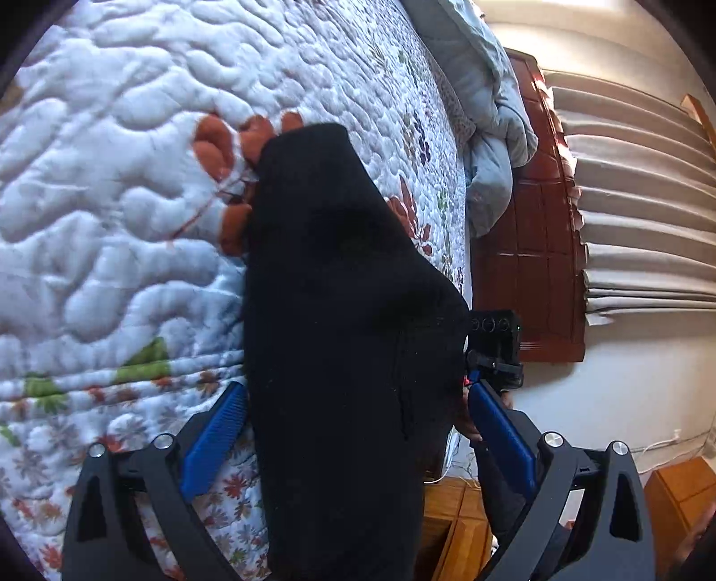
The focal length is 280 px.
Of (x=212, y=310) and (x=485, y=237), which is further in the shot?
(x=485, y=237)

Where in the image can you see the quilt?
(112, 179)

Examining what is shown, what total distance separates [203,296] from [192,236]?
0.073 ft

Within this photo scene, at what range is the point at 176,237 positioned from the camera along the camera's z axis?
74 mm

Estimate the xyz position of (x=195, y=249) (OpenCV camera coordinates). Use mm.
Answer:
(-57, -19, 82)

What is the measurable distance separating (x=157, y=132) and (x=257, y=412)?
11.4 centimetres

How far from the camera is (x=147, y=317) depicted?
67mm

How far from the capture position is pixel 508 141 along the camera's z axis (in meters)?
0.753

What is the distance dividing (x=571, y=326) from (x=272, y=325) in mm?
1290

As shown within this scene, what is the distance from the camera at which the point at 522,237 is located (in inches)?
38.92

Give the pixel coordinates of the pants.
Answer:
[349, 322]

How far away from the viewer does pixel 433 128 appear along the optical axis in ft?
1.446

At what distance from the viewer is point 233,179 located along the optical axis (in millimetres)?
91

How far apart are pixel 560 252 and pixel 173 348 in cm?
131.5

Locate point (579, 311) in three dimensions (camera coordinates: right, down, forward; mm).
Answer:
(986, 31, 931)

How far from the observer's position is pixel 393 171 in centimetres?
23.4

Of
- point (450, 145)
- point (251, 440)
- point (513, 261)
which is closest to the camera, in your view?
point (251, 440)

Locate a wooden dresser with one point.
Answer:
(671, 496)

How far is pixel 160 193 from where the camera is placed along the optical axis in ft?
0.214

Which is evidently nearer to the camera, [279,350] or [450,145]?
[279,350]
